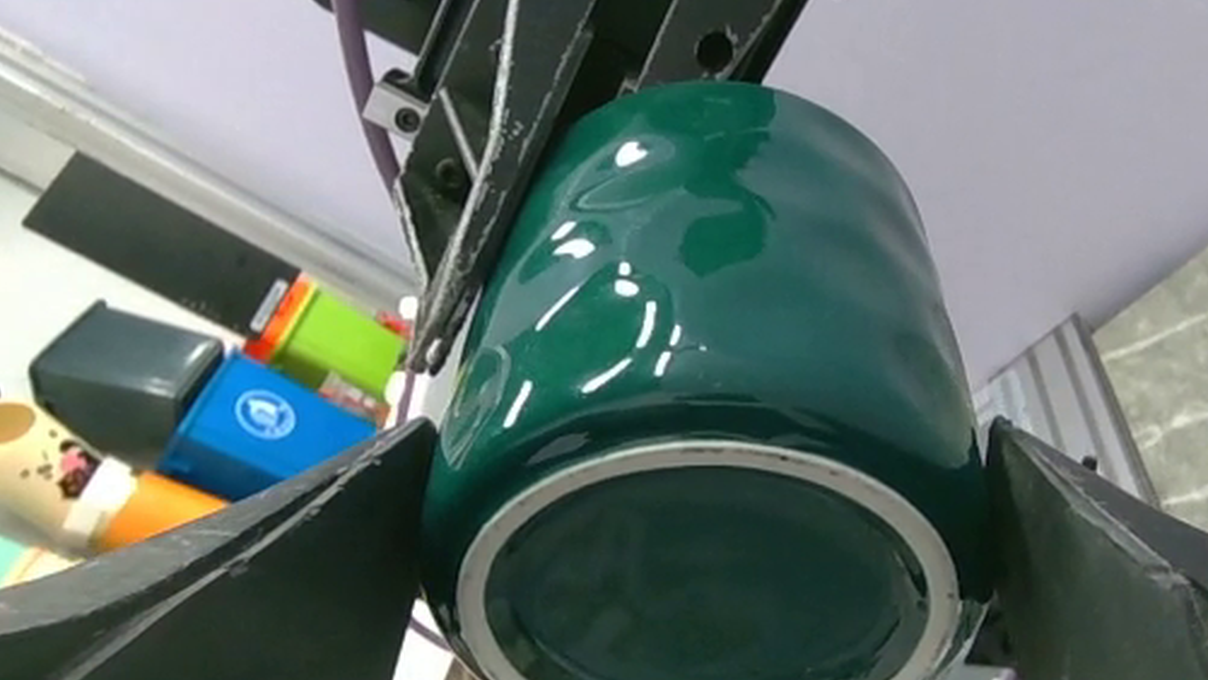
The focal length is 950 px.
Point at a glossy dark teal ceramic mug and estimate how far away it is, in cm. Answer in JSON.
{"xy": [705, 510], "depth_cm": 12.0}
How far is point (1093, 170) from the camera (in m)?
0.680
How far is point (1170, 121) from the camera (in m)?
0.653
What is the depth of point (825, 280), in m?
0.132
